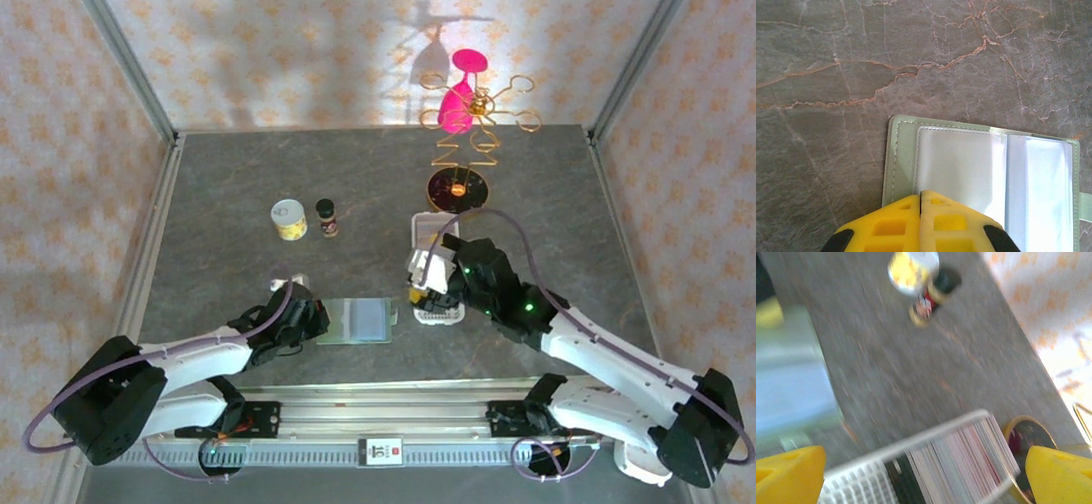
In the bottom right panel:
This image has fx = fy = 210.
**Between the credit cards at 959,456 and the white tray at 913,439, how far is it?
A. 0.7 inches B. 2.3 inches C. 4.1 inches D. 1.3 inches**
B

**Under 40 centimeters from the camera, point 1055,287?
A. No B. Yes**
A

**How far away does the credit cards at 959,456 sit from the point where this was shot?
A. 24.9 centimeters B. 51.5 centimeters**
A

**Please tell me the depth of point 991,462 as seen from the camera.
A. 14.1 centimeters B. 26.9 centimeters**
B

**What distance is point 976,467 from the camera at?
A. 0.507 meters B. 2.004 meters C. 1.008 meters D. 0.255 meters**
D

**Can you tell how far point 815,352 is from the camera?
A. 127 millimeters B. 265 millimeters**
B

